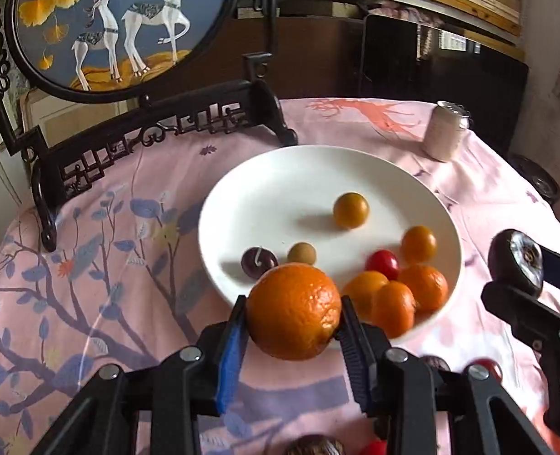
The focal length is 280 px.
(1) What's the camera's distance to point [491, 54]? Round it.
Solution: Looks like 37 inches.
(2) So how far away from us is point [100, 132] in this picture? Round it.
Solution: It's about 12 inches away.
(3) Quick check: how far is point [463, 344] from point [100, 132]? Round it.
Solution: approx 19 inches
